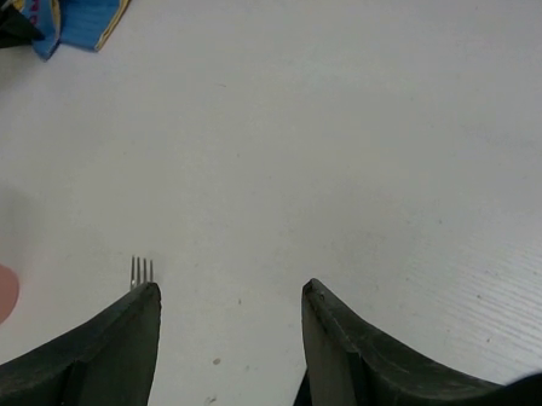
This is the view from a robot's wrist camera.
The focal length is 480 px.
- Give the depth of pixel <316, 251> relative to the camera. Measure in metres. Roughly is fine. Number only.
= 0.35
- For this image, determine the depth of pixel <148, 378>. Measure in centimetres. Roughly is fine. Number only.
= 12
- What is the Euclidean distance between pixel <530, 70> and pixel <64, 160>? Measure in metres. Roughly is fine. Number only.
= 0.42
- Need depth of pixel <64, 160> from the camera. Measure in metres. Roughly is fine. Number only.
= 0.48
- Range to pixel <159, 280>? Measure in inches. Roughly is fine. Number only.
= 15
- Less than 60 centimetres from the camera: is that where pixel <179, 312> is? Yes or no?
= Yes
